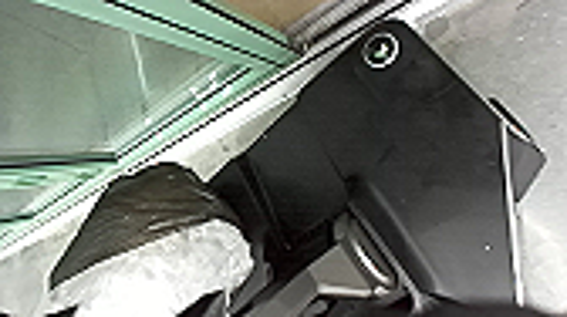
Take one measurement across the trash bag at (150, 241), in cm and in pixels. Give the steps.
Actual span ≈ 23.2 cm
Edges: (75, 241), (244, 241)
Apparent span = 244 - 75 = 169 px
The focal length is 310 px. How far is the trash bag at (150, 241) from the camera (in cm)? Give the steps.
Distance from the camera = focal length * actual span / apparent span = 310 * 23.2 / 169 = 42.6 cm
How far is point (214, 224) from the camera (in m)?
0.449
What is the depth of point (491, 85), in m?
0.638
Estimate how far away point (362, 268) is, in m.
0.435
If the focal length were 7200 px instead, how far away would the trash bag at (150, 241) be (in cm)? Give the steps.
Distance from the camera = focal length * actual span / apparent span = 7200 * 23.2 / 169 = 988.4 cm
